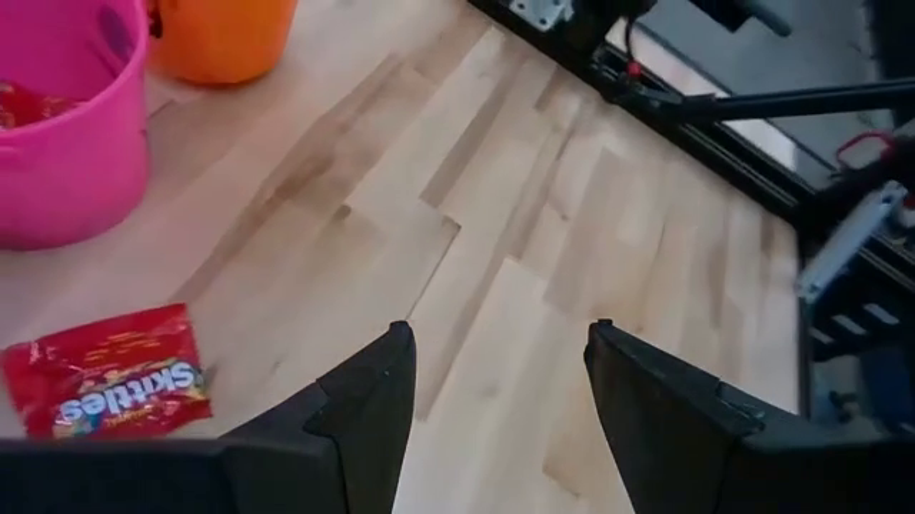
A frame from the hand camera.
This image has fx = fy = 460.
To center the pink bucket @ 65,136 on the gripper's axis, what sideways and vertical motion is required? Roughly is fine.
left: 0.18 m; up: 0.04 m
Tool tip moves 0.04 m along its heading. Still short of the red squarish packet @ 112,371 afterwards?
yes
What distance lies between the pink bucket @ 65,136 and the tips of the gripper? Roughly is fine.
around 0.21 m
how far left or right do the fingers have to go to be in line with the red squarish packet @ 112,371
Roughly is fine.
left: 0.19 m
